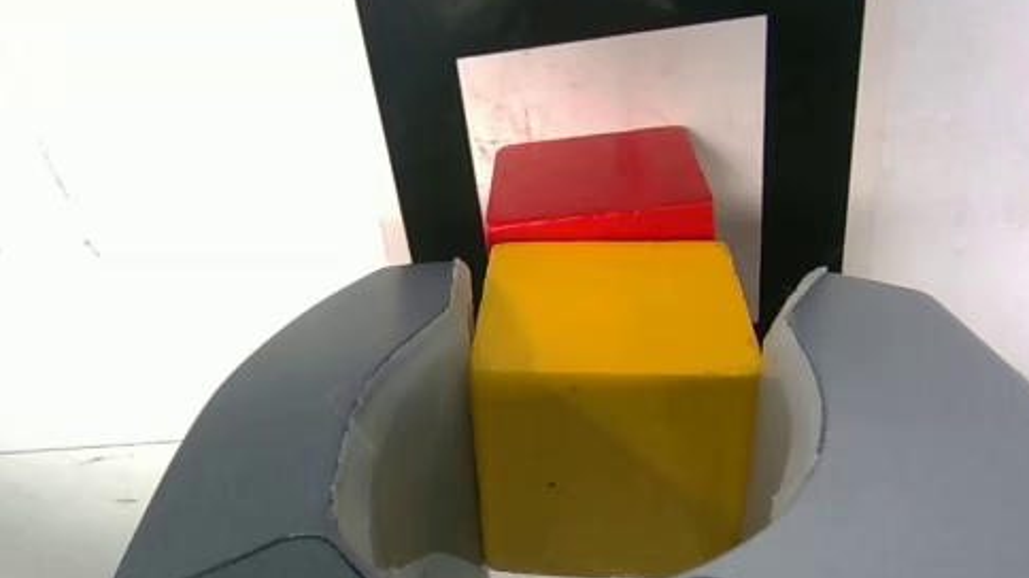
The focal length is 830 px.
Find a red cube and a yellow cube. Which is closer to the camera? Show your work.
Red cube: at (602, 188), depth ~ 15.0 cm
Yellow cube: at (617, 413), depth ~ 11.1 cm
Depths: 11.1 < 15.0
Closer to the camera: yellow cube
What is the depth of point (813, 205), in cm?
18.0
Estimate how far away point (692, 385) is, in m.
0.108
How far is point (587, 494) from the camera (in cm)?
11.8
